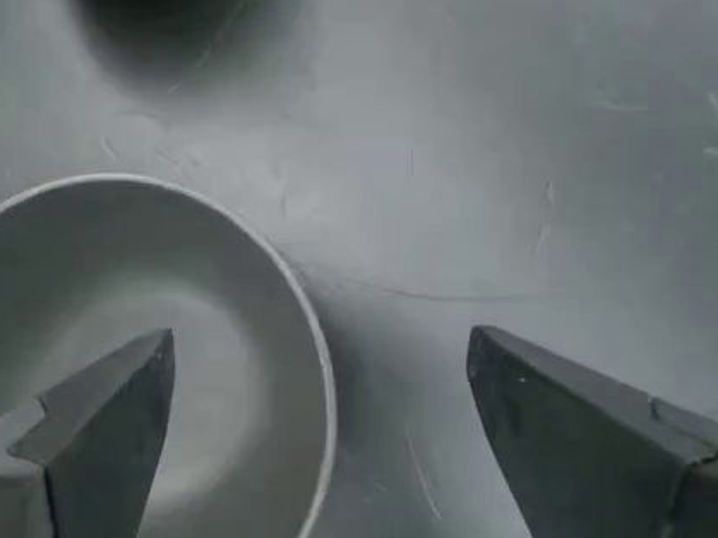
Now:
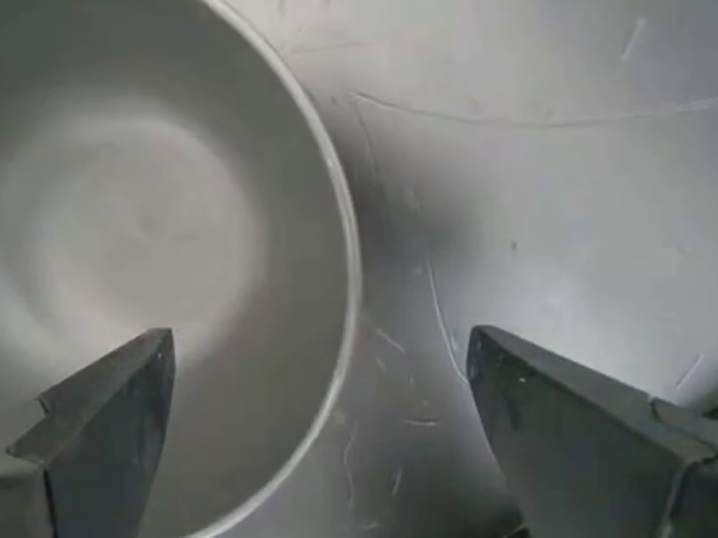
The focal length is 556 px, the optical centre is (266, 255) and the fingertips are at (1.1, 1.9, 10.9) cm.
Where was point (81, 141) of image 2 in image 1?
[123, 311]
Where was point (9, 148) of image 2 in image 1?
[68, 315]
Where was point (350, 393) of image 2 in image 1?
[334, 516]
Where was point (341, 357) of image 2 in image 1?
[323, 472]
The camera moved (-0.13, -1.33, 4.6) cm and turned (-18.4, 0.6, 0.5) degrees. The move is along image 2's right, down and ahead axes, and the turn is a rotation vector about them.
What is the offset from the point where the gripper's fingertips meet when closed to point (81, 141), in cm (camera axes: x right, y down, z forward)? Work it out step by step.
Same point in image 1: (123, 311)
Lens distortion: small
Corrected for the turn = (123, 311) rotated by (18.4, -0.6, -0.5) degrees = (114, 131)
Shift in x = 114 - 81 = 33 px
Pixels from centre = 114 - 266 = -152 px
Depth = (focal length * move right - pixels from centre * move ahead) / shift = (556 * (-0.13) - (-152) * 4.6) / 33 = (-72.28 - (-699.2)) / 33 = 626.92 / 33 = 19.0 cm
Right of the camera = (x - centre x) * depth / focal length = (81 - 266) * 19.0 / 556 = -6.3 cm
Down from the camera = (y - centre y) * depth / focal length = (141 - 255) * 19.0 / 556 = -3.9 cm
Offset = (right, down, depth) - fingertips = (-6.3, -3.9, 19.0) - (1.1, 1.9, 10.9) = (-7.4, -5.8, 8.1) cm
Between the fingers? no
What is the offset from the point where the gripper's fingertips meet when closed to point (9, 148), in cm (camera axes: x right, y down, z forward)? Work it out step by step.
Same point in image 1: (68, 315)
Lens distortion: small
Corrected for the turn = (68, 315) rotated by (18.4, -0.6, -0.5) degrees = (58, 136)
Shift in x = 58 - 9 = 49 px
Pixels from centre = 58 - 266 = -208 px
Depth = (focal length * move right - pixels from centre * move ahead) / shift = (556 * (-0.13) - (-208) * 4.6) / 49 = (-72.28 - (-956.8)) / 49 = 884.52 / 49 = 18.1 cm
Right of the camera = (x - centre x) * depth / focal length = (9 - 266) * 18.1 / 556 = -8.4 cm
Down from the camera = (y - centre y) * depth / focal length = (148 - 255) * 18.1 / 556 = -3.5 cm
Offset = (right, down, depth) - fingertips = (-8.4, -3.5, 18.1) - (1.1, 1.9, 10.9) = (-9.5, -5.4, 7.2) cm
Between the fingers? no
